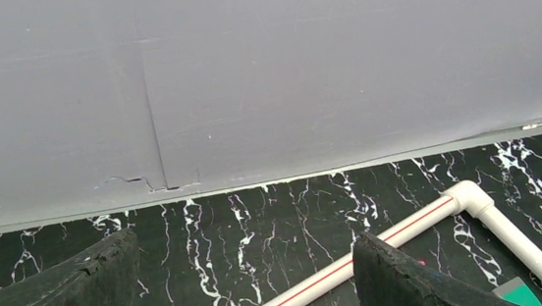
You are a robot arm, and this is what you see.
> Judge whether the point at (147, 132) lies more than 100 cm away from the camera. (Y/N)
N
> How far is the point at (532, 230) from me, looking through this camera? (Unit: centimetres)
approx. 56.8 cm
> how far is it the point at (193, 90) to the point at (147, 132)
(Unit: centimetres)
approx. 7.9 cm
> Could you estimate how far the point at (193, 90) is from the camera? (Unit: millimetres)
approx. 463 mm
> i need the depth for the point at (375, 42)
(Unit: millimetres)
approx. 484 mm
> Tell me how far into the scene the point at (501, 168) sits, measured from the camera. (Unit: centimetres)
approx. 63.3 cm
